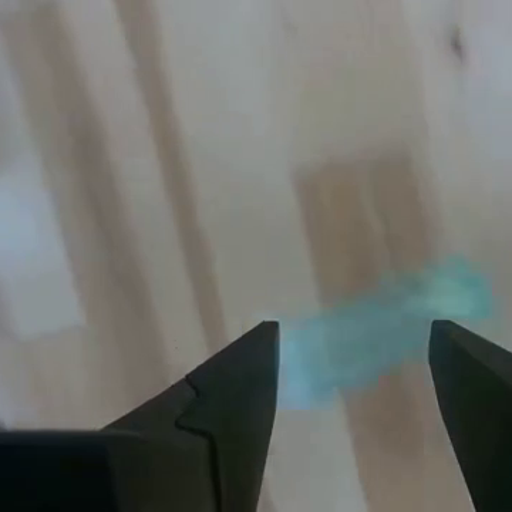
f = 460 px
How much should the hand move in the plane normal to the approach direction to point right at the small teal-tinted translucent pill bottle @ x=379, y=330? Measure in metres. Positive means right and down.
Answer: [0.01, 0.02]
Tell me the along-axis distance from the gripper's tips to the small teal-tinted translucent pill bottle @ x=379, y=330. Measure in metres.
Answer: 0.04
